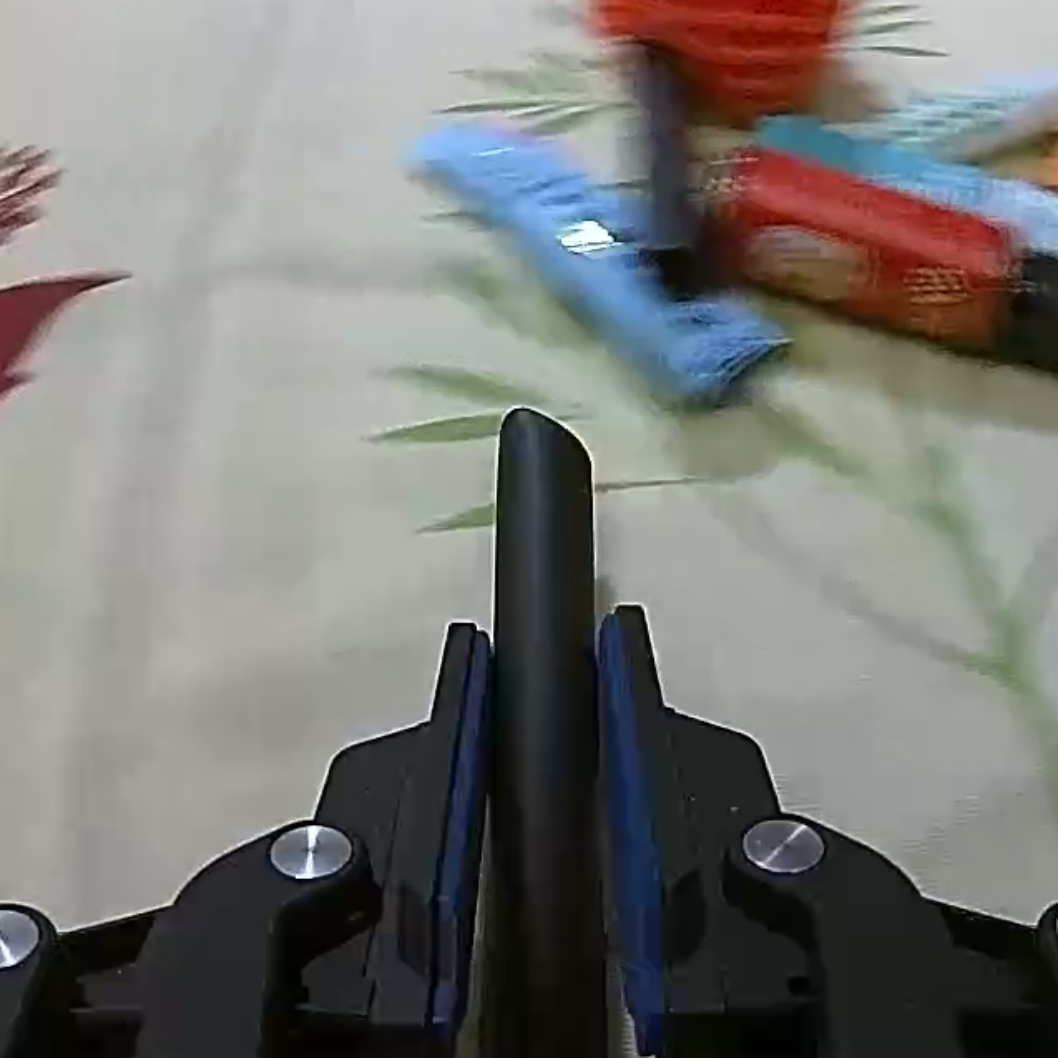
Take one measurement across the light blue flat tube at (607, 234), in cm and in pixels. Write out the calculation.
Physical size: about 2.3 cm
Edges: (553, 296), (638, 201)
Size in the image = sqrt((638 - 553)^2 + (296 - 201)^2) = 127 px
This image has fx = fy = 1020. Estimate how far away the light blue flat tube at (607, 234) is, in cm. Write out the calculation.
Distance from the camera = focal length * physical size / size in the image = 1020 * 2.3 / 127 = 18.5 cm
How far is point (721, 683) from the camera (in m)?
0.134
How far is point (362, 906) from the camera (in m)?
0.074
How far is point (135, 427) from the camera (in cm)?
16.4
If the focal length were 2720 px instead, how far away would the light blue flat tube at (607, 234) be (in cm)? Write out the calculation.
Distance from the camera = focal length * physical size / size in the image = 2720 * 2.3 / 127 = 49.3 cm
